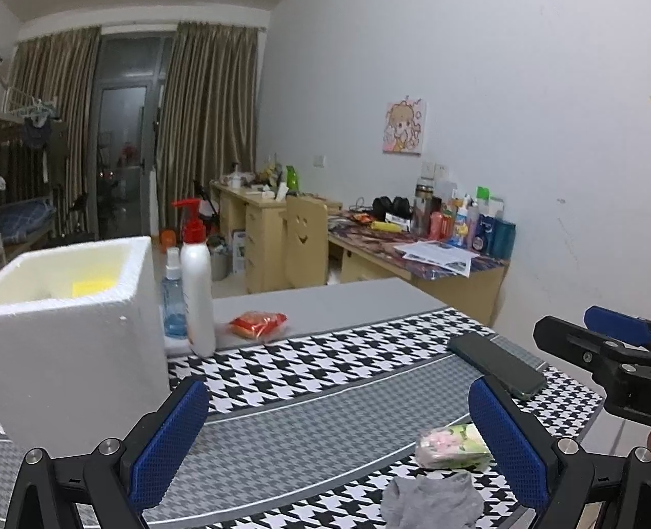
Query: The surface at 325,229 farther than the surface at 403,359 by?
Result: About 28.5 inches
Query: Can you measure the surface at 445,178 to the surface at 508,109?
Result: About 17.7 inches
Query: Tell me which of the surface at 526,420 and the surface at 263,134 is more distant from the lens.
Result: The surface at 263,134
Query: Tell me the distance between the camera and the surface at 445,178.
Result: About 53.2 inches
Query: Who is nearer to the camera, the surface at 508,109 or the surface at 429,162?
Result: The surface at 508,109
